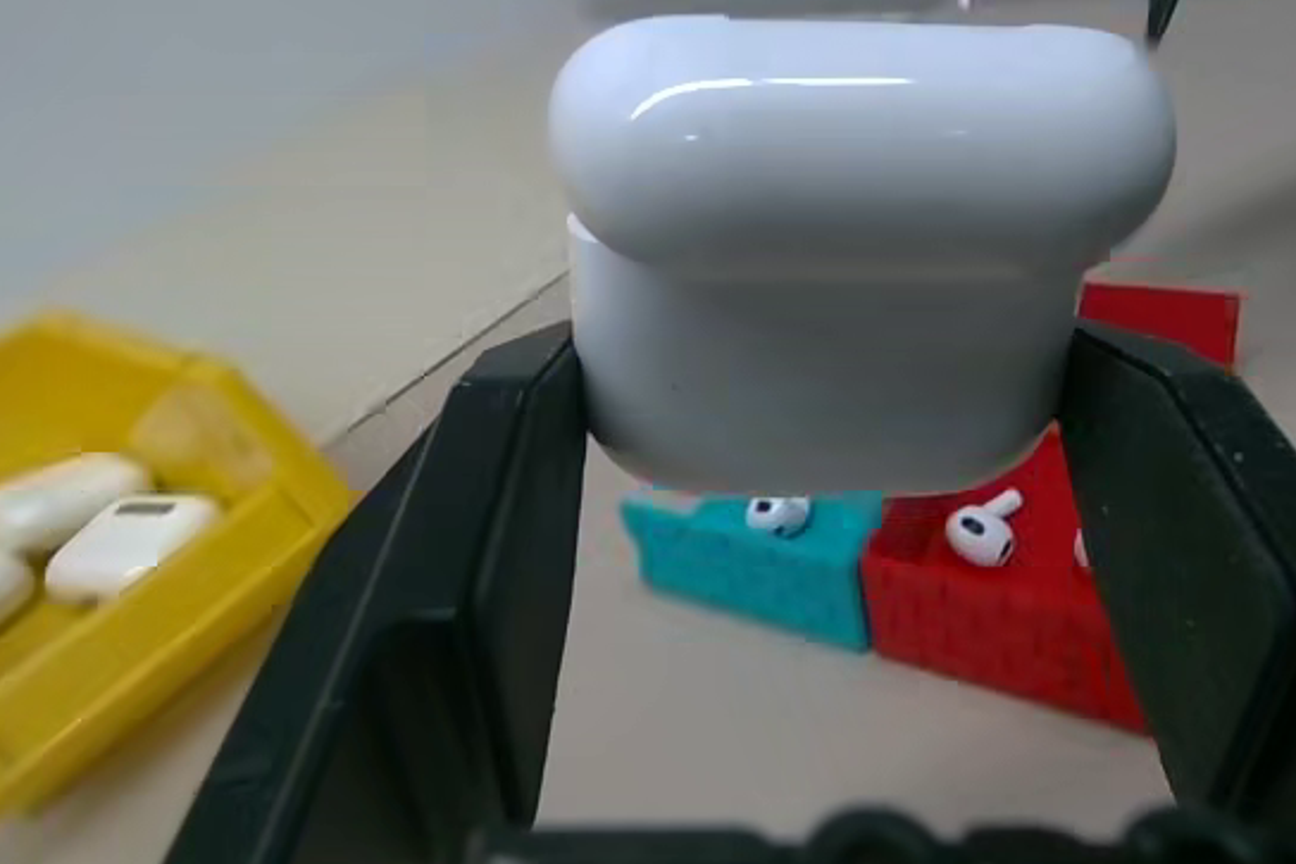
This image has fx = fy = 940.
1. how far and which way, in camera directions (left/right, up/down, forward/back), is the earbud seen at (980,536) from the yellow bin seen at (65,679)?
Right: 23.3 cm, then up: 3.2 cm, then forward: 1.9 cm
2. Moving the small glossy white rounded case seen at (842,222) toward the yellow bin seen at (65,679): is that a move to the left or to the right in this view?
Left
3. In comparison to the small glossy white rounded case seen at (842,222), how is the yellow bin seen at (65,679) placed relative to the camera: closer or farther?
Farther
